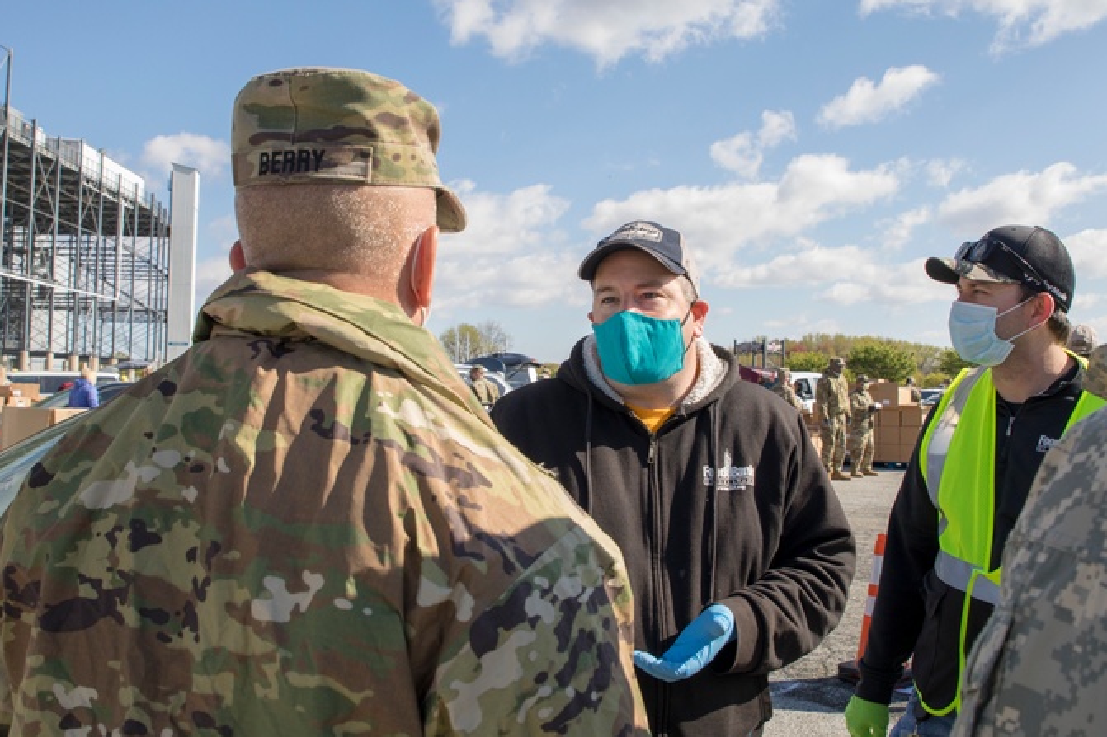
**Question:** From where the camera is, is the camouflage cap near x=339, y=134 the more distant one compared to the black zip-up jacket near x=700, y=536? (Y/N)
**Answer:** N

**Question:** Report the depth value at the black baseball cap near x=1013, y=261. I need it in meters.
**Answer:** 1.73 m

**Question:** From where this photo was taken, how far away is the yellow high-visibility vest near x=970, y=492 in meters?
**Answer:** 1.59 m

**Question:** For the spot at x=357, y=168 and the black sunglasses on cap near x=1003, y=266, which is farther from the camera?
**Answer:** The black sunglasses on cap near x=1003, y=266

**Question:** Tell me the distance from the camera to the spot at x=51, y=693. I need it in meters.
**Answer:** 0.94 m

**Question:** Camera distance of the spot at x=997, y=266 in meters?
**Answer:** 1.74 m

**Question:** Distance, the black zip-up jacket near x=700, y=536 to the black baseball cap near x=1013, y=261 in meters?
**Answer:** 0.68 m

